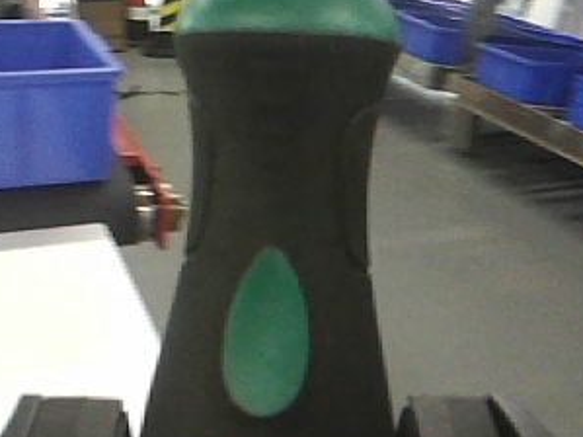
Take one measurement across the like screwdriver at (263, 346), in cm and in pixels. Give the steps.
Physical span: about 2.3 cm
Opposite edges: (163, 346), (381, 346)
Span in pixels = 381 - 163 = 218 px
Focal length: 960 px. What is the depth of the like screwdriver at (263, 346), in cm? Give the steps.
Distance = focal length * physical span / span in pixels = 960 * 2.3 / 218 = 10.1 cm
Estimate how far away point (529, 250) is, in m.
3.083
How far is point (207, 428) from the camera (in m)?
0.099
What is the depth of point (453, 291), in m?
2.803
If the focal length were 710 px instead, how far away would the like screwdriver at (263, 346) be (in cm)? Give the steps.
Distance = focal length * physical span / span in pixels = 710 * 2.3 / 218 = 7.5 cm
